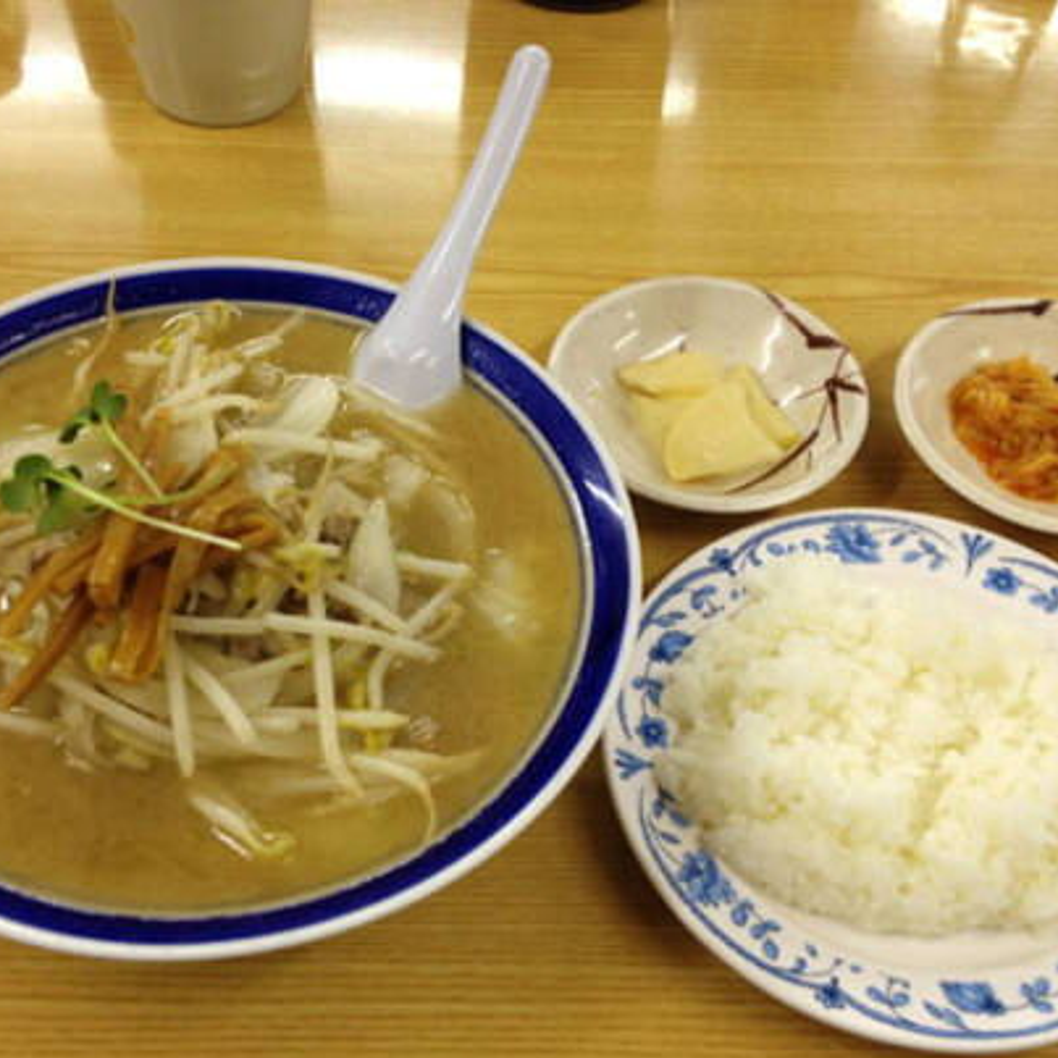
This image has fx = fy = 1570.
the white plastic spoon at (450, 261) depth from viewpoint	44.2 cm
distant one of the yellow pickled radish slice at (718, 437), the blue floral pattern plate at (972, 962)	the yellow pickled radish slice
